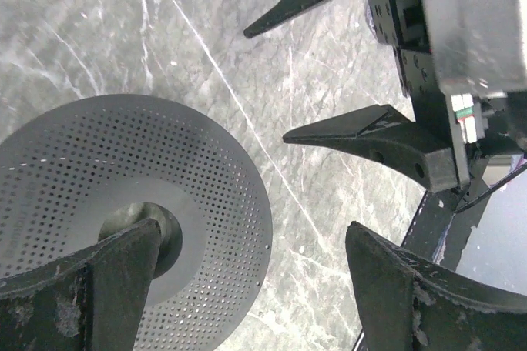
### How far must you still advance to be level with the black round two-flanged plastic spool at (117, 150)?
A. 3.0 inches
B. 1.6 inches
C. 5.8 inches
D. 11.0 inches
A. 3.0 inches

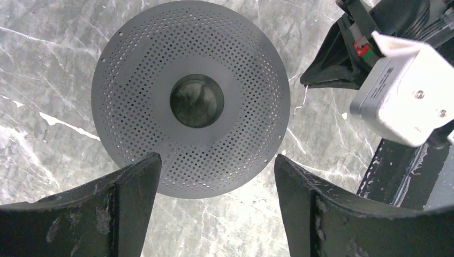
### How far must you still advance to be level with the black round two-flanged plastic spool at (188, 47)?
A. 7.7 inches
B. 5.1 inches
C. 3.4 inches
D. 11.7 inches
B. 5.1 inches

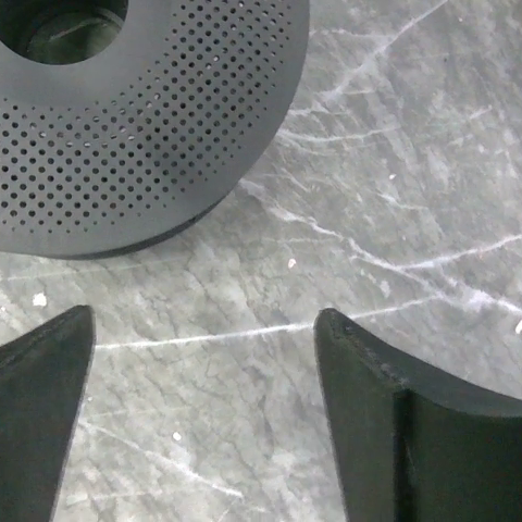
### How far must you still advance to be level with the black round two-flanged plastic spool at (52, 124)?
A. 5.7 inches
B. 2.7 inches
B. 2.7 inches

